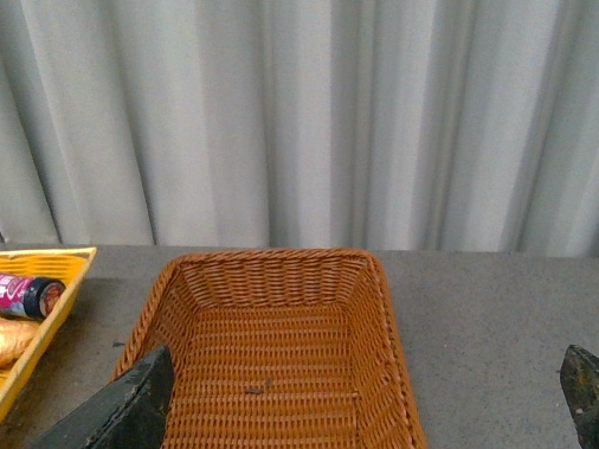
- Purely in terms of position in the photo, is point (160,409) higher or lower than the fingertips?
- lower
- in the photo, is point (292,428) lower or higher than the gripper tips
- lower
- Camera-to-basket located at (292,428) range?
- 0.407 meters
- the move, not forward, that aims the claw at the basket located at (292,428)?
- left by 0.031 meters and down by 0.267 meters
